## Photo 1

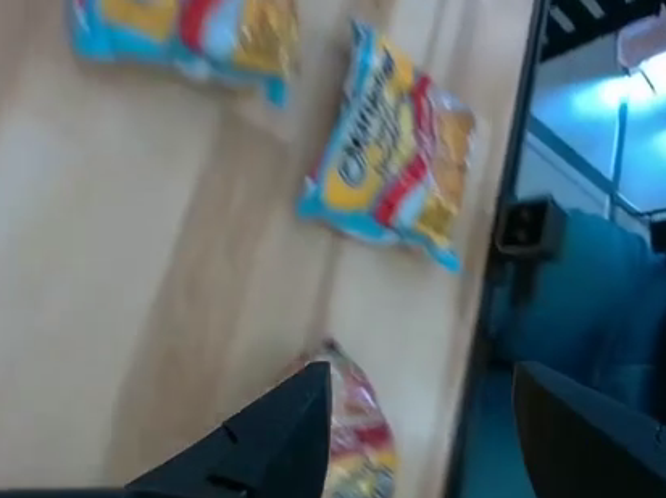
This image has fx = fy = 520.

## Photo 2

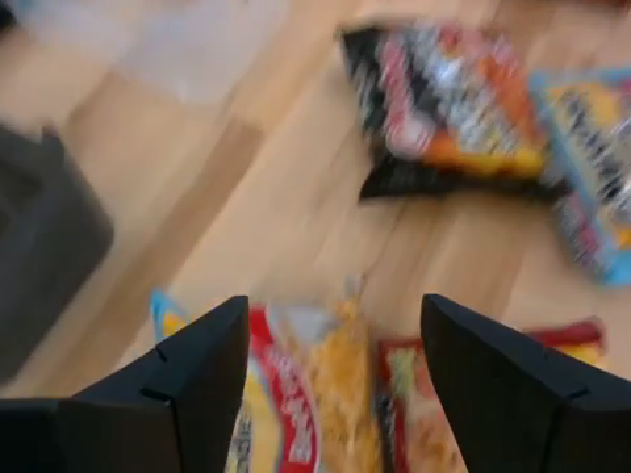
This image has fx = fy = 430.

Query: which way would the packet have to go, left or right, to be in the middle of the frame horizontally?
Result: left
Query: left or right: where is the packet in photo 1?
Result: left
